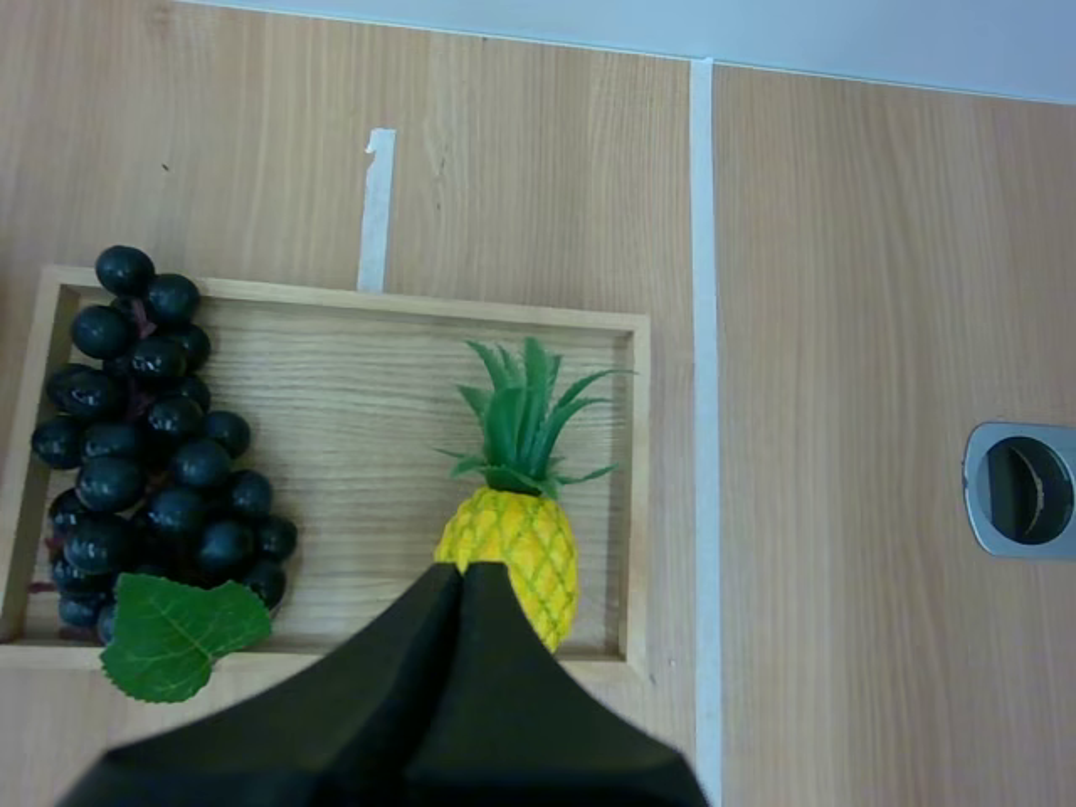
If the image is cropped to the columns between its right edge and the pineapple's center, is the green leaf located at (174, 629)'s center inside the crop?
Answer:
no
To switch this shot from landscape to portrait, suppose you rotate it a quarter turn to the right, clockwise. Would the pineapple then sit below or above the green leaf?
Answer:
below
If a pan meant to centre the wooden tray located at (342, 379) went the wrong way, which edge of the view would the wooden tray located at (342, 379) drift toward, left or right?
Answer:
left
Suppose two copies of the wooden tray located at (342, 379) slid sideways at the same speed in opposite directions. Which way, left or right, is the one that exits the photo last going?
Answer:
right
